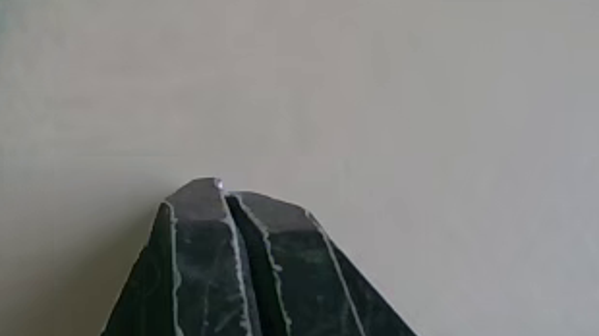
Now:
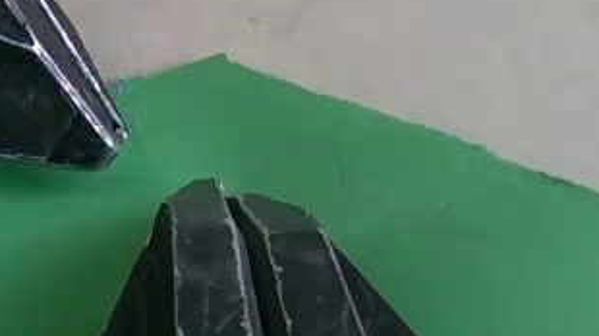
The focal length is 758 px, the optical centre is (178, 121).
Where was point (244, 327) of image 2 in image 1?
on the gripper
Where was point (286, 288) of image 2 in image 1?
on the gripper
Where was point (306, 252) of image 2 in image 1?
on the gripper
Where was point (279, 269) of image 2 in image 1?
on the gripper
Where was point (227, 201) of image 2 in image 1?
on the gripper
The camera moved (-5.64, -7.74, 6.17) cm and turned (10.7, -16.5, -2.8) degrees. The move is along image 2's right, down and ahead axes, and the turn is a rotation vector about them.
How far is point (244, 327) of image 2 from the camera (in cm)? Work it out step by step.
Match in image 1: it moves with the camera, so can't triangulate
Estimated depth: about 6.5 cm
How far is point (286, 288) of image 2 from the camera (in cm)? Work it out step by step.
Match in image 1: it moves with the camera, so can't triangulate
Estimated depth: about 6.9 cm
